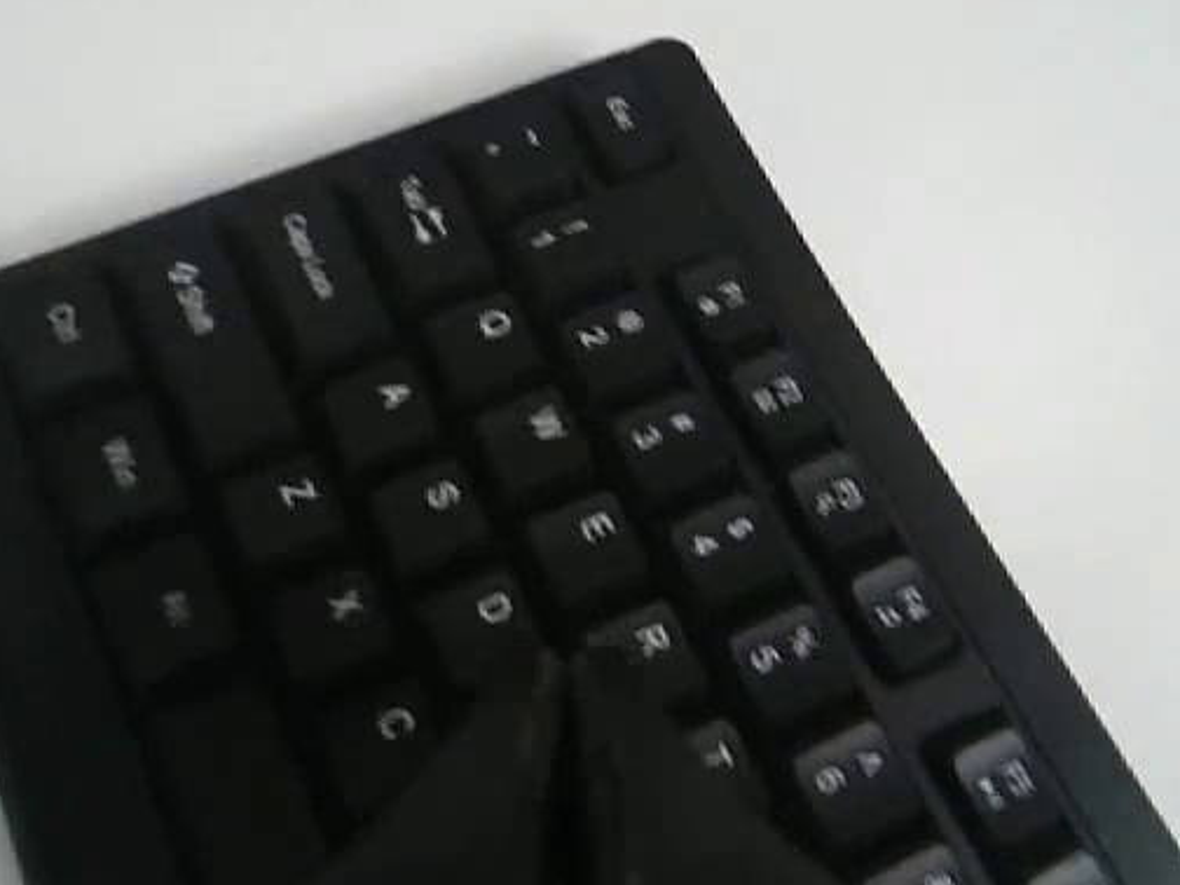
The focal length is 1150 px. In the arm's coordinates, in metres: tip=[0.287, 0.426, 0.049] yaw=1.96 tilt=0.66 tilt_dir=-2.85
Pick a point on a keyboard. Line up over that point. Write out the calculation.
Keyboard: at (506, 375)
Where the gripper would land: (531, 801)
Offset right in the image: about -0.005 m
Offset up in the image: about 0.062 m
Image right, in the arm's axes = (cos(yaw), sin(yaw)) = (cos(1.96), sin(1.96)) = (-0.379, 0.925)
Image up, in the arm's axes = (-sin(yaw), cos(yaw)) = (-0.925, -0.379)
Move = offset right * image right + offset up * image up = -0.005 * (-0.379, 0.925) + 0.062 * (-0.925, -0.379) = (-0.055, -0.028) m
Goal = tip + move = (0.287, 0.426) + (-0.055, -0.028) = (0.232, 0.398) m
Length of the move = sqrt((-0.055)^2 + (-0.028)^2) = 0.062 m
Lined up already (within 0.02 m)? 0.062 >= 0.02, so no
